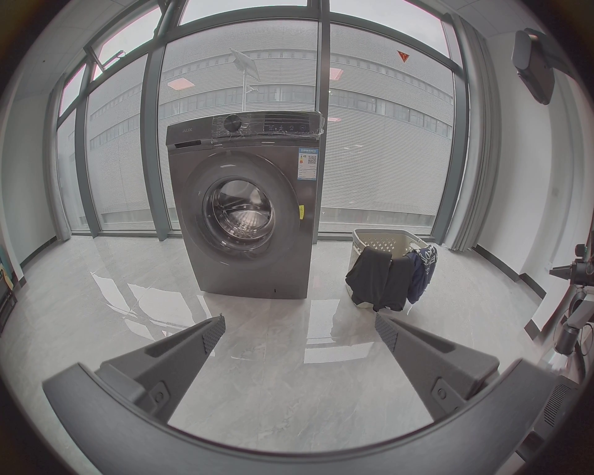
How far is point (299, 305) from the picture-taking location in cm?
78.9

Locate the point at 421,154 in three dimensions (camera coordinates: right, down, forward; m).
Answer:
(1.188, -0.795, 1.188)

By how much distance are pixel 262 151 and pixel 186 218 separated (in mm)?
397

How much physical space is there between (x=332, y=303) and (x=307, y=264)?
0.926 ft

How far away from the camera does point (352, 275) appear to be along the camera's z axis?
647mm

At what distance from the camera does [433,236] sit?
1.532 m

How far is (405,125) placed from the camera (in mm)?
1075

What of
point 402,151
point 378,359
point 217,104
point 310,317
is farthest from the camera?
point 402,151

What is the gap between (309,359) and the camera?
532 mm

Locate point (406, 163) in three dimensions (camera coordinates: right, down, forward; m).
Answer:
(1.021, -0.690, 1.233)

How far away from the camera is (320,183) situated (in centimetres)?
117.1

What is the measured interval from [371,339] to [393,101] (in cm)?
173.1

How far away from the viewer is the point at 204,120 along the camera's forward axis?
1.448ft

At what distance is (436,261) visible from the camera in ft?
2.058

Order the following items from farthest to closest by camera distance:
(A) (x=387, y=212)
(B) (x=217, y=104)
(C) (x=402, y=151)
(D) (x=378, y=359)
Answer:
(A) (x=387, y=212), (C) (x=402, y=151), (B) (x=217, y=104), (D) (x=378, y=359)

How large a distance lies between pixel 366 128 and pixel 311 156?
3.311 ft

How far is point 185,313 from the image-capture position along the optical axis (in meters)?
0.669

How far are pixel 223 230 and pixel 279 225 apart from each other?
28.4cm

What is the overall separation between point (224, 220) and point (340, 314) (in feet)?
2.339

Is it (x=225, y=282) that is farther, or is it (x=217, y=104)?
(x=217, y=104)

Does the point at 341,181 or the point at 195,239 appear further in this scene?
the point at 341,181

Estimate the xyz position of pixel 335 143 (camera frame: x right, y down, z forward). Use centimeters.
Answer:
(31.0, -75.8, 116.1)
